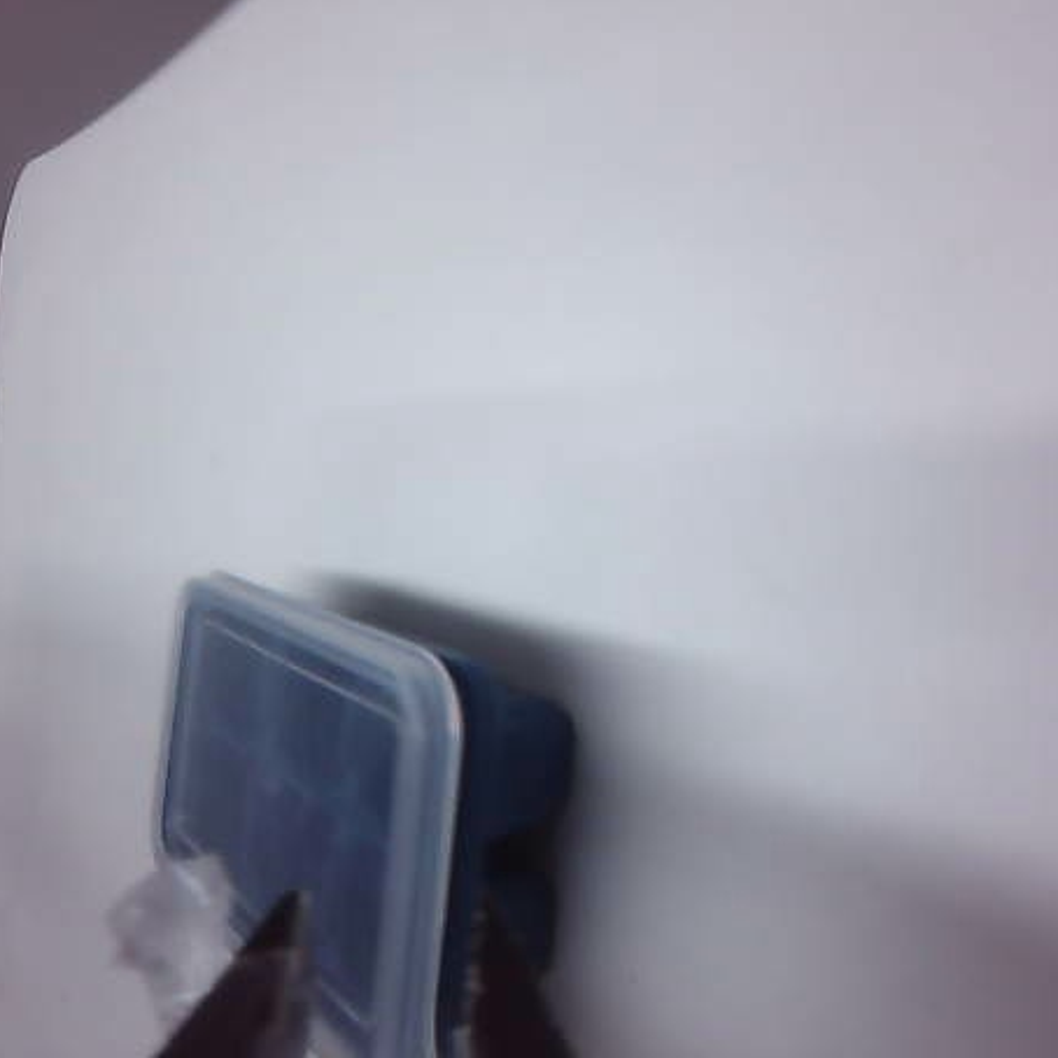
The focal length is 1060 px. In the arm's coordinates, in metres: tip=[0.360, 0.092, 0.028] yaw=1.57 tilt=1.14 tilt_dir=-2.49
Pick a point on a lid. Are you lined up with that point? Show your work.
Lid: pixel (297, 805)
Going straight down, the gripper lands at: (898, 874)
Error right in the picture: about -0.105 m
Error up in the picture: about 0.006 m
Picture right, in the arm's axes = (cos(yaw), sin(yaw)) = (cos(1.57), sin(1.57)) = (0.001, 1.000)
Picture up, in the arm's axes = (-sin(yaw), cos(yaw)) = (-1.000, 0.001)
Move = error right * picture right + error up * picture up = -0.105 * (0.001, 1.000) + 0.006 * (-1.000, 0.001) = (-0.006, -0.105) m
Goal = tip + move = (0.360, 0.092) + (-0.006, -0.105) = (0.354, -0.013) m
Distance to move = sqrt((-0.006)^2 + (-0.105)^2) = 0.105 m
Lined up (within 0.02 m)? 0.105 >= 0.02, so no
